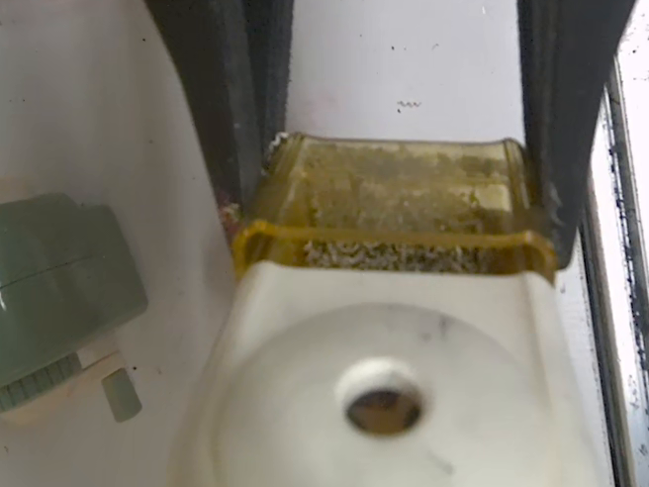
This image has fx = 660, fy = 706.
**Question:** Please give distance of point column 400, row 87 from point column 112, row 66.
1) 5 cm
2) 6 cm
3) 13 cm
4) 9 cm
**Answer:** 3

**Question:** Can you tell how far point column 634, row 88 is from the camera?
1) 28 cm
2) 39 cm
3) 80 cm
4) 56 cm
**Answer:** 1

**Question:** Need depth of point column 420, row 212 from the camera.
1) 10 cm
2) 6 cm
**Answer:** 1

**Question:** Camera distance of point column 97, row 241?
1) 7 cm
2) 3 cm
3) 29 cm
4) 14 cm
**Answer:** 3

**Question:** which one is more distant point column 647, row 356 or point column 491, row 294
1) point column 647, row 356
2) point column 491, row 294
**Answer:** 1

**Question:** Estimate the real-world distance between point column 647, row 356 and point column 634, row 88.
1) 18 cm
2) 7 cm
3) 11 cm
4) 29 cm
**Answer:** 3

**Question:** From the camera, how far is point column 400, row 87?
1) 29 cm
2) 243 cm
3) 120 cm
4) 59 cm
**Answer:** 1

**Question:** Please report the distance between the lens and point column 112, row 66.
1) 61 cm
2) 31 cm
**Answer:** 2

